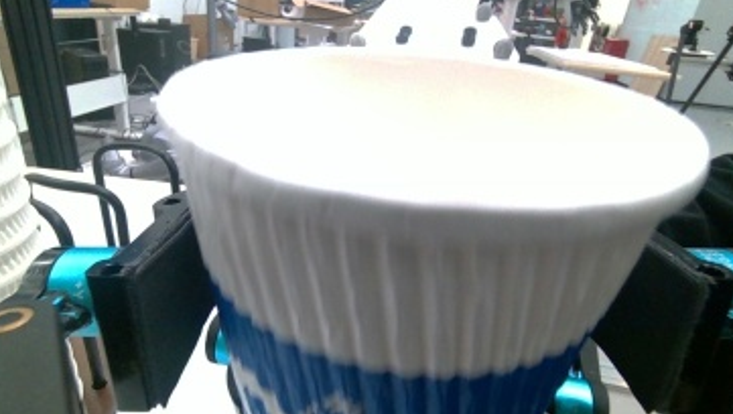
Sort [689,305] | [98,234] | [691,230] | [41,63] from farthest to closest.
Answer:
[41,63] → [98,234] → [691,230] → [689,305]

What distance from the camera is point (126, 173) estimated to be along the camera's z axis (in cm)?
175.4

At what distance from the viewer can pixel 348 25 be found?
7.951 feet

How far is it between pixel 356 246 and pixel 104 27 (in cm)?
289.1

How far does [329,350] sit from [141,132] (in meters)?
2.833

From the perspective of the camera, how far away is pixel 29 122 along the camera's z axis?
116.3 centimetres

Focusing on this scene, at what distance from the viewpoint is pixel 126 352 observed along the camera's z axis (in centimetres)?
6.9

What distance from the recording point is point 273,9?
7.875 ft

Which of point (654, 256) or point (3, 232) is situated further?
point (3, 232)

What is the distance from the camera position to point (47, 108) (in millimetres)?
1145

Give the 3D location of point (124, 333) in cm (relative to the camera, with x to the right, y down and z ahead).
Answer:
(-3.8, 2.0, 6.8)

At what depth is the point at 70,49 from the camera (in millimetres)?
2416

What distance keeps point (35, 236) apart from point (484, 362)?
22.9 cm

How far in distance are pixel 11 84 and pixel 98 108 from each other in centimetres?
61.4

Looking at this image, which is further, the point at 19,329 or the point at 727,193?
the point at 727,193

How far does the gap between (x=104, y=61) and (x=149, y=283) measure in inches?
115.40

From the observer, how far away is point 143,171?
1791 mm

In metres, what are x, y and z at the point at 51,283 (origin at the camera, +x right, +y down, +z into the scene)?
(-0.055, 0.013, 0.075)

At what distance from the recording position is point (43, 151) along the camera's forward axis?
1193mm

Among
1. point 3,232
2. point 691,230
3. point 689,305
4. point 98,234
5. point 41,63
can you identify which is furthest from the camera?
point 41,63

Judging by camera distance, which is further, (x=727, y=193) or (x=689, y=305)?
(x=727, y=193)

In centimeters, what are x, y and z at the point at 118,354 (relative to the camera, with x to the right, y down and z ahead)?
(-4.0, 2.4, 6.9)

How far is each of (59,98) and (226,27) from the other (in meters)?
2.934
